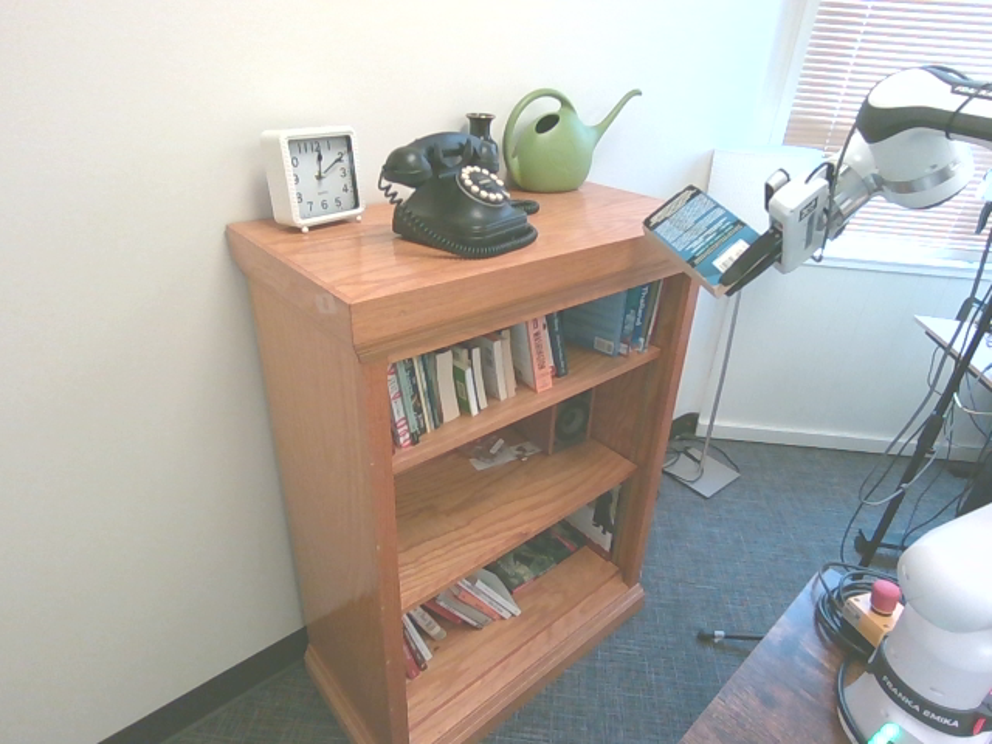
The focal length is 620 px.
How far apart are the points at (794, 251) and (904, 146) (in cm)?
20.3
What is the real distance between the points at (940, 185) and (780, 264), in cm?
22.9
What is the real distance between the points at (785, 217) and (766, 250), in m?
0.06
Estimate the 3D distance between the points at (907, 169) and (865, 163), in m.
0.08
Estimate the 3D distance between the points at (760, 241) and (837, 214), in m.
0.11
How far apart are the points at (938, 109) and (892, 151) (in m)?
0.07
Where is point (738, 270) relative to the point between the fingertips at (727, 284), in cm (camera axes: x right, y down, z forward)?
0.8, -1.8, -2.0
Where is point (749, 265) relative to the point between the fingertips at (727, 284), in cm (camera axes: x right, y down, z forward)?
2.1, -2.3, -2.7
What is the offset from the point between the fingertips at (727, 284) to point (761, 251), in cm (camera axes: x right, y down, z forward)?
3.7, -4.2, -3.3
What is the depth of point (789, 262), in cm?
95.5
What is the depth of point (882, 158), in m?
0.80
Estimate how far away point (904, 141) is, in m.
0.76
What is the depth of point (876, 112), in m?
0.76
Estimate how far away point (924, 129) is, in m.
0.73
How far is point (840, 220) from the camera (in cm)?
88.9
